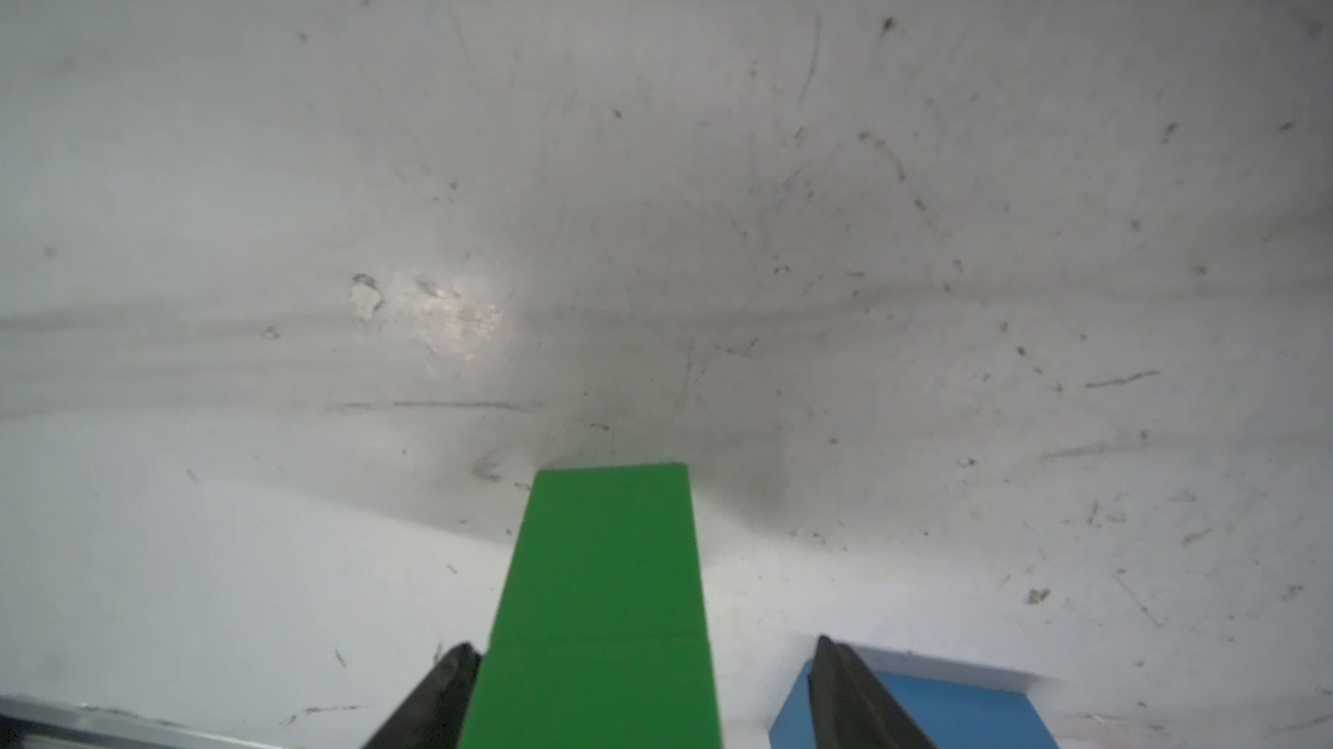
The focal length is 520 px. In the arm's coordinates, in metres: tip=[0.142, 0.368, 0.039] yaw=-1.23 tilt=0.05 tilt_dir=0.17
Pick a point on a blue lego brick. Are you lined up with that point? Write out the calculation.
Blue lego brick: at (981, 724)
Going straight down, the gripper lands at: (654, 568)
Gap right in the picture ≈ 0.081 m
Gap up in the picture ≈ -0.040 m
Picture right, in the arm's axes = (cos(yaw), sin(yaw)) = (cos(-1.23), sin(-1.23)) = (0.334, -0.942)
Picture up, in the arm's axes = (-sin(yaw), cos(yaw)) = (0.942, 0.334)
Move = gap right × picture right + gap up × picture up = 0.081 × (0.334, -0.942) + (-0.040) × (0.942, 0.334) = (-0.011, -0.090) m
Target = tip + move = (0.142, 0.368) + (-0.011, -0.090) = (0.131, 0.278) m
Length of the move = √((-0.011)² + (-0.090)²) = 0.091 m
Lined up (within 0.02 m)? 0.091 ≥ 0.02, so no
